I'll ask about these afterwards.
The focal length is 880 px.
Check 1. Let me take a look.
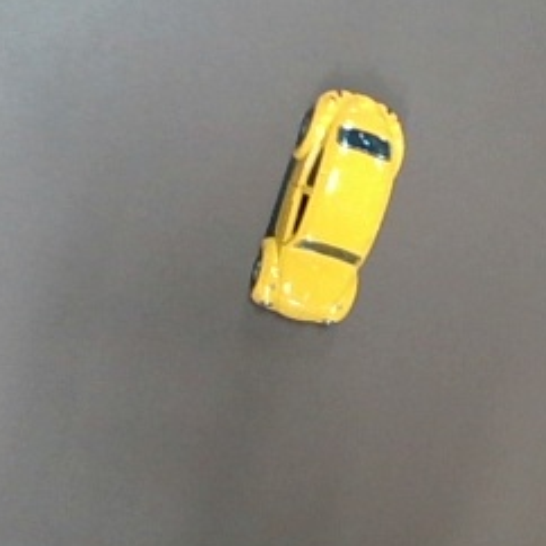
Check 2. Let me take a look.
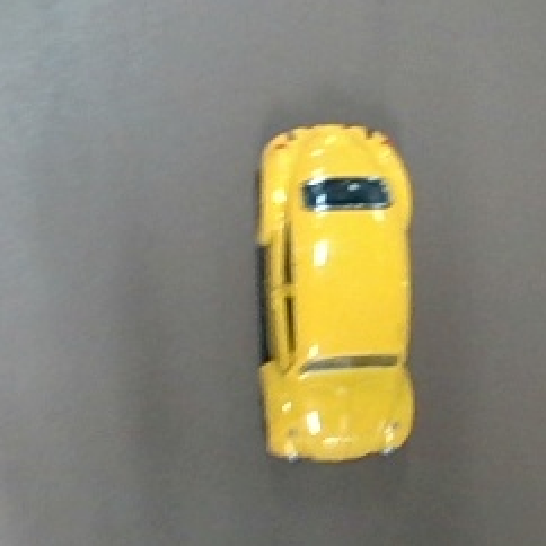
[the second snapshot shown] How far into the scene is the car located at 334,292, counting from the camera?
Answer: 26.2 cm
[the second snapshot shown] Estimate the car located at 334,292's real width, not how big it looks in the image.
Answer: 4.8 cm
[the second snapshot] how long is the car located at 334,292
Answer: 10.8 cm
